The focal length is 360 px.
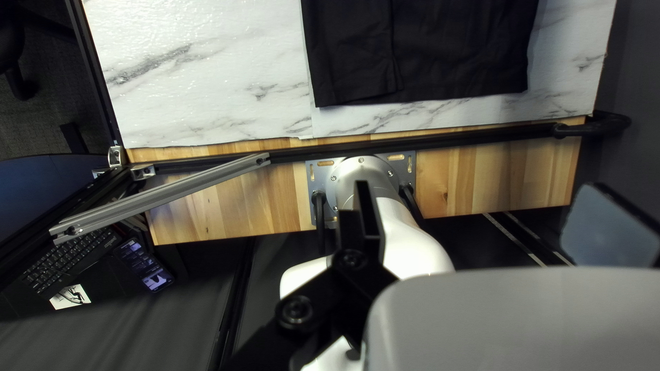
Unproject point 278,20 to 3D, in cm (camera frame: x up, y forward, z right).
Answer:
(24.3, 52.5, -5.9)

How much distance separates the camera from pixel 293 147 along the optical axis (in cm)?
60.1

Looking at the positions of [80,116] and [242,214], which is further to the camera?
[80,116]

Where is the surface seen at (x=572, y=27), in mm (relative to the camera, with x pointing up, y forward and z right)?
(240, 543, 380)

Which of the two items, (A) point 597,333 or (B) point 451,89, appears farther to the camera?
(B) point 451,89

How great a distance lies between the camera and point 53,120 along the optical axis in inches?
58.02

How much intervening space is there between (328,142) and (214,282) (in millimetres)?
649

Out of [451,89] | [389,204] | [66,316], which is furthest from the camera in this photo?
[66,316]

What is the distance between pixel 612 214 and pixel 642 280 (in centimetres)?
6.0

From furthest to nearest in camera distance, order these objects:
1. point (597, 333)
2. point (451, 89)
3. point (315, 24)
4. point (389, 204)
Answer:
1. point (451, 89)
2. point (315, 24)
3. point (389, 204)
4. point (597, 333)

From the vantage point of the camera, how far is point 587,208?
13.7 centimetres

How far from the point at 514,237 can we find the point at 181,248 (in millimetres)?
863

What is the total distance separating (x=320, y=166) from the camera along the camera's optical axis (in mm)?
611

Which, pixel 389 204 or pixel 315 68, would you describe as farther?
pixel 315 68

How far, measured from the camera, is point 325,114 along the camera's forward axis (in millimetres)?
579

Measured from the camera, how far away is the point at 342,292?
102 millimetres

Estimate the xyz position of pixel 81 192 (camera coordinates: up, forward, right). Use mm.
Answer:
(-7, 508, -334)

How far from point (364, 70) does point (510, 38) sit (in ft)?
0.729

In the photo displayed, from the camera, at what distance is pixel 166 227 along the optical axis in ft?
2.134

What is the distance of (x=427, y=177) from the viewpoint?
24.90 inches

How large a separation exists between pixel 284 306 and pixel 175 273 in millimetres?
909

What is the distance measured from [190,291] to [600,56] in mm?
1042

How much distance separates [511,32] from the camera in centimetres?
53.6
